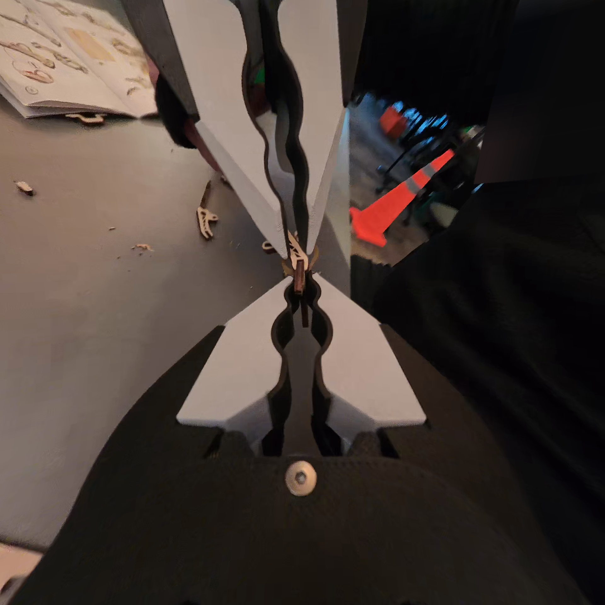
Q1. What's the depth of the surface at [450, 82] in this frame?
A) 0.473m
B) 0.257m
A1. B)

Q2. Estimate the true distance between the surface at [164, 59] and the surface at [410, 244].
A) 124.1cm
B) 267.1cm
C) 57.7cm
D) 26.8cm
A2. B)

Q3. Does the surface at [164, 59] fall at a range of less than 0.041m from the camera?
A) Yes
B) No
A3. B)

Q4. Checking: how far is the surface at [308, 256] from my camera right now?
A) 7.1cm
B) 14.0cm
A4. B)

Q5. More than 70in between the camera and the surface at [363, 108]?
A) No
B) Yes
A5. B)

